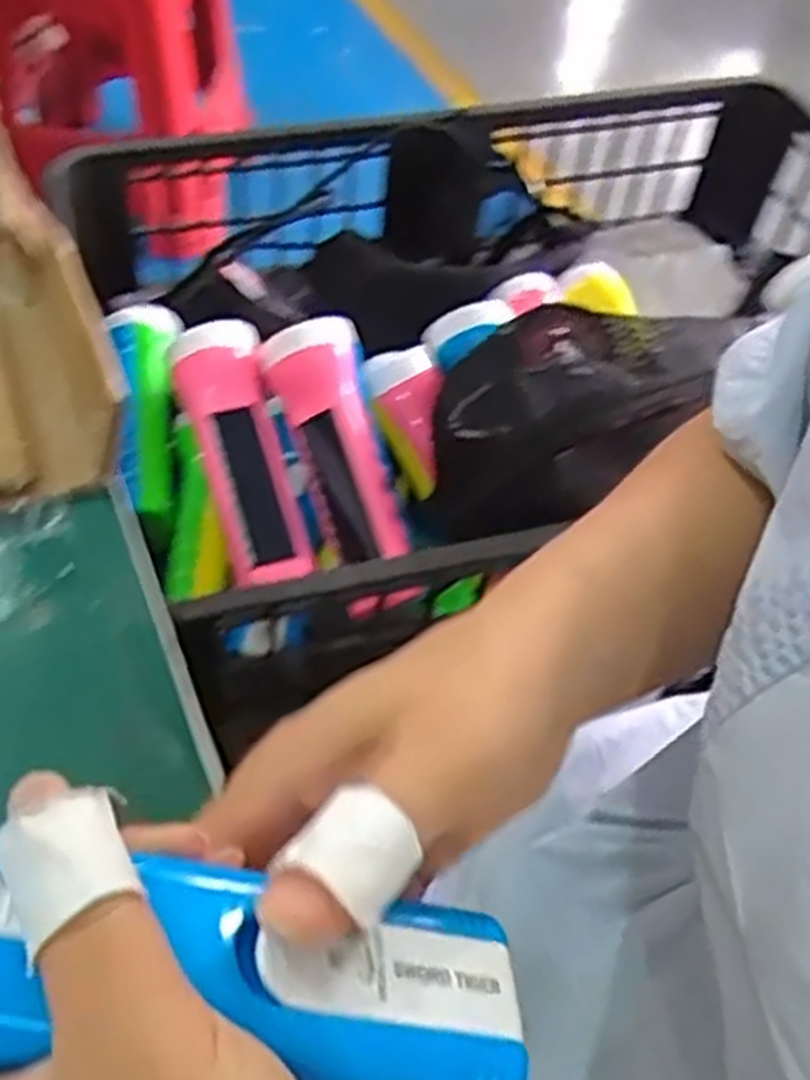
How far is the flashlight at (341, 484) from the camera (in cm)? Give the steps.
Edge pixels: (301, 322), (378, 612)
True size: about 16.3 cm
Size in pixels = sqrt((378 - 301)^2 + (612 - 322)^2) = 300 px
Focal length: about 1000 px
Distance = focal length * true size / size in pixels = 1000 * 16.3 / 300 = 54.3 cm
